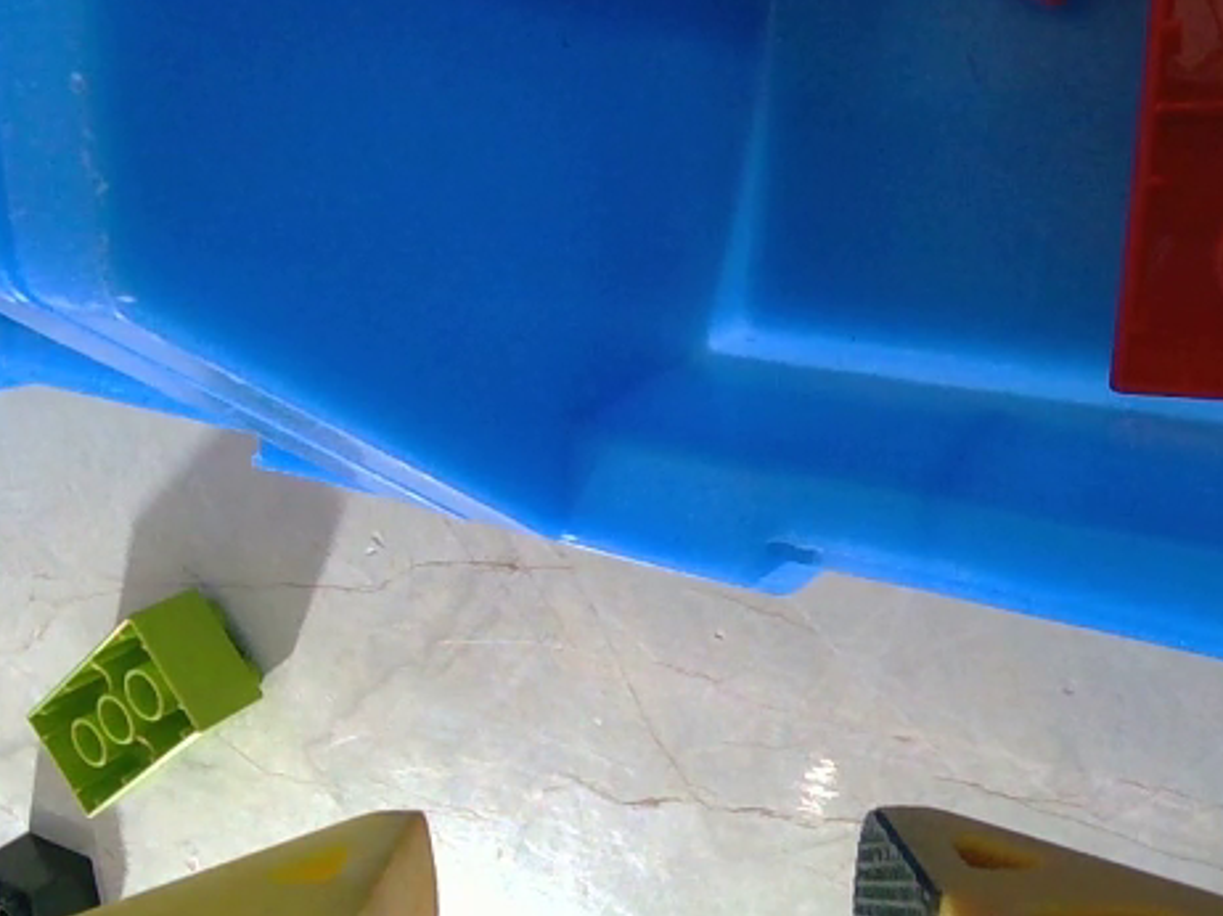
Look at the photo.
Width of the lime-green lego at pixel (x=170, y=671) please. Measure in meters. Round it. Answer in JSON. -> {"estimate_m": 0.03}
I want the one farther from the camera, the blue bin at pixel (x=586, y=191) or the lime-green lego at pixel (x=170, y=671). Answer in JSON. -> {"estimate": "lime-green lego"}
